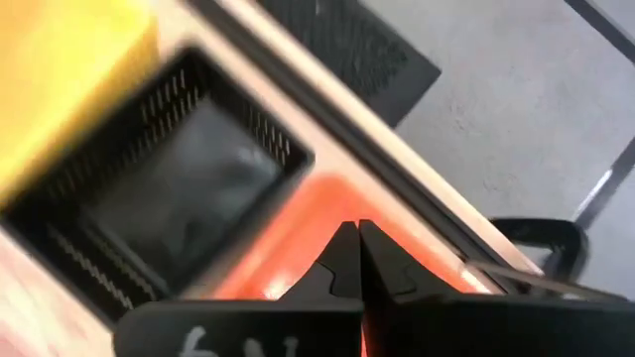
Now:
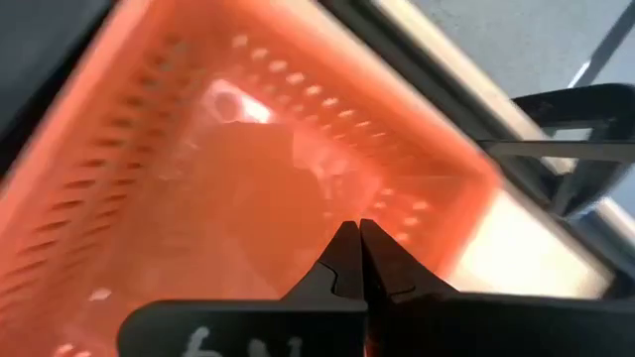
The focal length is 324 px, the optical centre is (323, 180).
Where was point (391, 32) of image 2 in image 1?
[409, 181]
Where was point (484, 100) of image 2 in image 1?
[473, 227]
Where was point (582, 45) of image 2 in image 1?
[604, 157]
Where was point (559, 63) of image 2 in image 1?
[582, 172]
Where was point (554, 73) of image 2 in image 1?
[577, 181]
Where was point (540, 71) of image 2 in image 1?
[563, 178]
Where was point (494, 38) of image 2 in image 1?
[517, 146]
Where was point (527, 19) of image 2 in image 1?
[547, 132]
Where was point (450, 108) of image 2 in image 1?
[448, 230]
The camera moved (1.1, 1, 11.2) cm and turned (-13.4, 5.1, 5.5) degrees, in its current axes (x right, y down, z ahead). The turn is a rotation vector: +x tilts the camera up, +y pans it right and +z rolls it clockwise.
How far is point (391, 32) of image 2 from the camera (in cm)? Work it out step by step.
Same point in image 1: (409, 181)
Lens distortion: small
Without the rotation = (409, 181) rotated by (13.4, -5.1, -5.5) degrees = (377, 98)
Shift in y = 98 - 32 = 66 px
Pixels from centre = 98 - 180 = -82 px
Depth = (focal length × move down - pixels from centre × move ahead) / shift = (324 × 1 - (-82) × 11.2) / 66 = (324 - (-918.4)) / 66 = 1242.4 / 66 = 18.8 cm
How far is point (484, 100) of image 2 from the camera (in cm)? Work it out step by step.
Same point in image 1: (473, 227)
Lens distortion: small
Without the rotation = (473, 227) rotated by (13.4, -5.1, -5.5) degrees = (439, 138)
Shift in x = 439 - 484 = -45 px
Pixels from centre = 439 - 323 = 116 px
Depth = (focal length × move right - pixels from centre × move ahead) / shift = (324 × 1.1 - 116 × 11.2) / (-45) = (356.4 - 1299.2) / (-45) = -942.8 / (-45) = 21.0 cm
